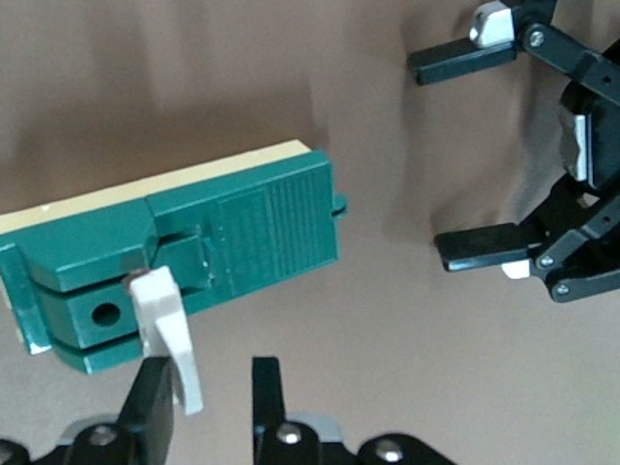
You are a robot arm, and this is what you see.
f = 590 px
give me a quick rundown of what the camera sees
A teal device with a white lever and a cream-coloured edge is on the left, against a plain beige-brown surface. Two black gripper fingers come in from the bottom edge, and another black two-fingered gripper reaches in from the right.
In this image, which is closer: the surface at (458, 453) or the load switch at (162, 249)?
The load switch at (162, 249).
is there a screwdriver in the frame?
No, no screwdriver.
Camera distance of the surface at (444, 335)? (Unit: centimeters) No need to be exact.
Roughly 32 cm.
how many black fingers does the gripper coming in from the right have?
Two.
